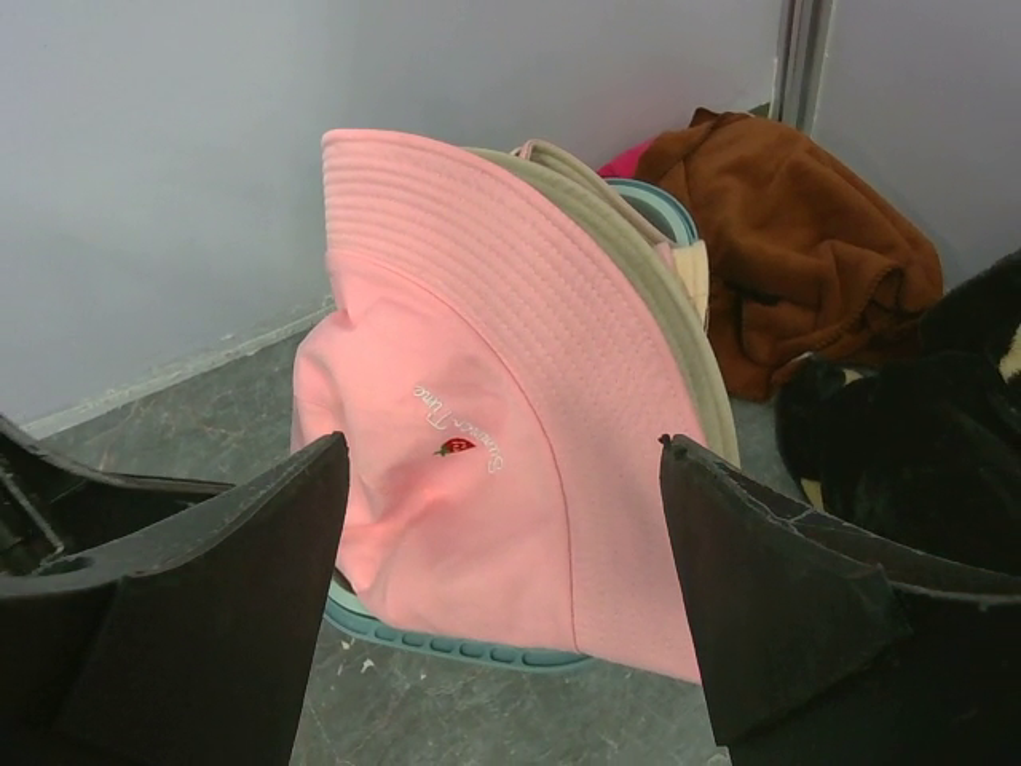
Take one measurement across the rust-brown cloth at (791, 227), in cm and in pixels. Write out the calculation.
Physical size ≈ 22.0 cm
Opposite edges: (744, 115), (849, 361)
Apparent size = sqrt((849 - 744)^2 + (361 - 115)^2) = 267 px
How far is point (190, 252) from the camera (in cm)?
55.9
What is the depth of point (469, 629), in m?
0.266
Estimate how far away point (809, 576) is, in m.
0.077
